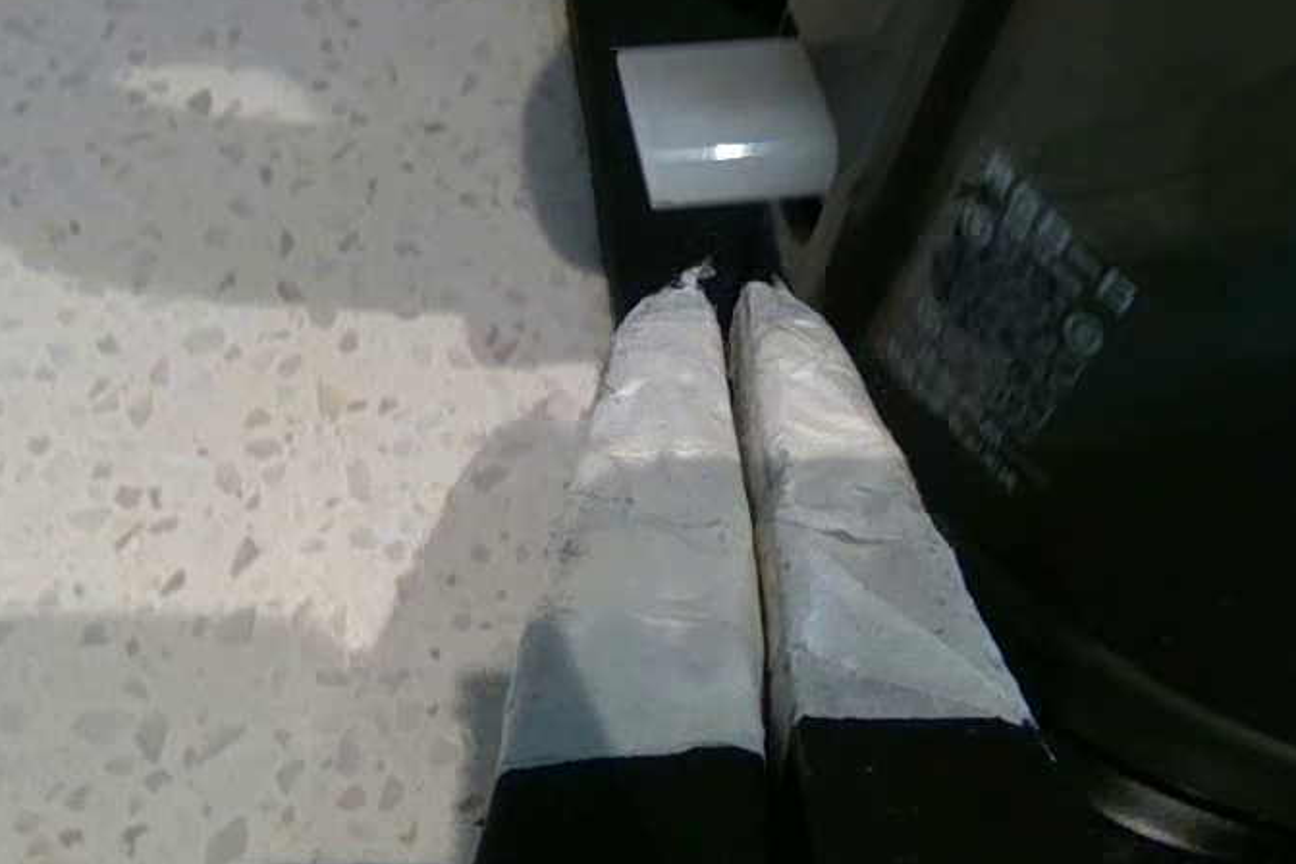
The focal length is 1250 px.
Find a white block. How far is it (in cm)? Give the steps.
Location: (728, 126)
Opposite edges: (630, 131), (832, 116)
Apparent size = √((832 − 630)² + (131 − 116)²) = 203 px
True size ≈ 2.0 cm
Depth = focal length × true size ÷ apparent size = 1250 × 2.0 ÷ 203 = 12.3 cm
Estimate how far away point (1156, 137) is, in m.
0.093
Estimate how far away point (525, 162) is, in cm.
19.4
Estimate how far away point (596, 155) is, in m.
0.193
